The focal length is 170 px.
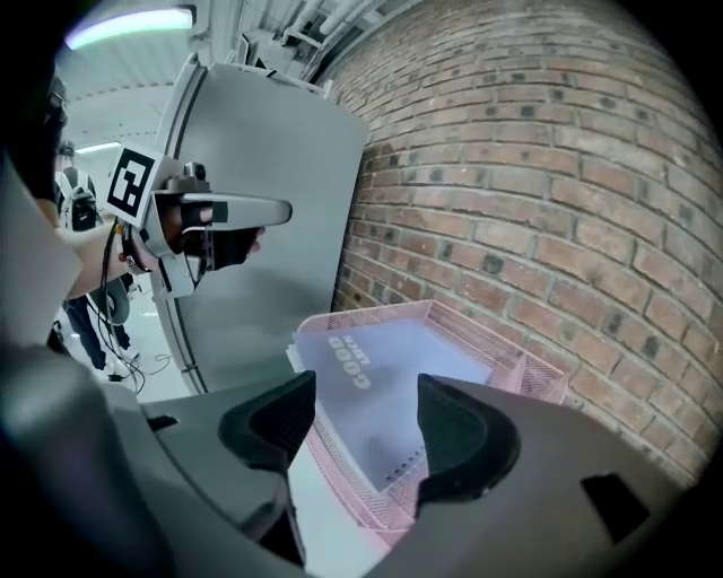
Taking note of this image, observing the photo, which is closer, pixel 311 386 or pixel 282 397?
pixel 282 397

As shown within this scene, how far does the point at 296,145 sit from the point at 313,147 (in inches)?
1.89

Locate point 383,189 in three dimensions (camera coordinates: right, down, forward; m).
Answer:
(0.066, -0.322, 0.500)

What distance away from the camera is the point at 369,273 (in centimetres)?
57.3

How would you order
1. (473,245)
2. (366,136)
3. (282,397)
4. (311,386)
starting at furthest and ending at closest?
(366,136) > (473,245) > (311,386) > (282,397)

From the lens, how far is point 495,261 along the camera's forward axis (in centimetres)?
28.4

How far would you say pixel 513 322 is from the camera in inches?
10.26

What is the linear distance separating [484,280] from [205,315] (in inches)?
27.08

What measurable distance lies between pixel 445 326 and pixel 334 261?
15.84 inches

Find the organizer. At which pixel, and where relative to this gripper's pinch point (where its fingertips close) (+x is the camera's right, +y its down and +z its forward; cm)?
(512, 353), offset (29.3, 7.1, 14.7)

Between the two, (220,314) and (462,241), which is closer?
(462,241)

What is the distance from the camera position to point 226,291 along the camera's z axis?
0.389m

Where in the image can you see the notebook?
(389, 373)

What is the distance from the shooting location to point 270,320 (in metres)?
0.508

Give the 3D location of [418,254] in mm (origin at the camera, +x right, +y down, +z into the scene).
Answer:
(143, -89, 423)

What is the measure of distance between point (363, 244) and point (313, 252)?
17.8 centimetres

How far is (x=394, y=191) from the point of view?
0.467 m

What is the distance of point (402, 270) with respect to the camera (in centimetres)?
46.7

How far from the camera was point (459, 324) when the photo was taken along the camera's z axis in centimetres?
34.8
